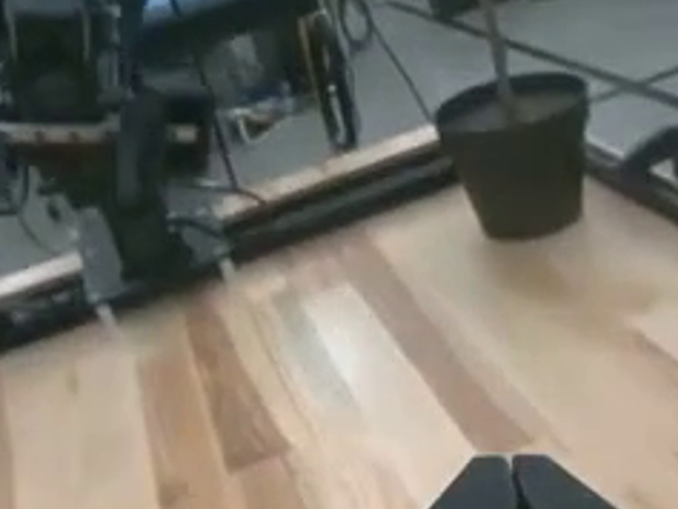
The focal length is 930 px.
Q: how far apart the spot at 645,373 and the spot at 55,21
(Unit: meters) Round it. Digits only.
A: 0.41
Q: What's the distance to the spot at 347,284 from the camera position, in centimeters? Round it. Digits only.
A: 71
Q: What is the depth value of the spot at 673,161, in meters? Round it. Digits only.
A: 0.71
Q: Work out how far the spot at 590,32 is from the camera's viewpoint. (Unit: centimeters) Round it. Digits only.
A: 407
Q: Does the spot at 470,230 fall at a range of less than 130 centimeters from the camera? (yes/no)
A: Yes.
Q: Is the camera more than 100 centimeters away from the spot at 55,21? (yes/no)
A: No.
